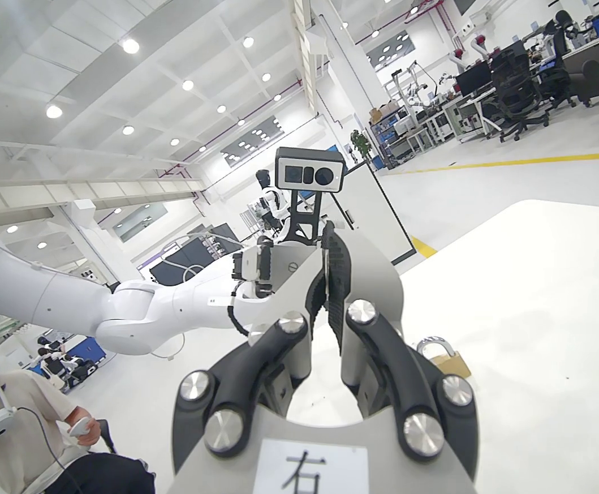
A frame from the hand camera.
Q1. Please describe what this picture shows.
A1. The picture shows a robotic gripper above a white surface with a padlock on it, with a white robot arm, a seated person and a bright workshop with desks and equipment in the background.

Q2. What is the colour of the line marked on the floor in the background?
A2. The line on the floor is yellow.

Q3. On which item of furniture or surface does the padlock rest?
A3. The padlock rests on a white tabletop.

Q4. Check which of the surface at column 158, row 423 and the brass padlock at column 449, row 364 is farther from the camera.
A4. surface at column 158, row 423

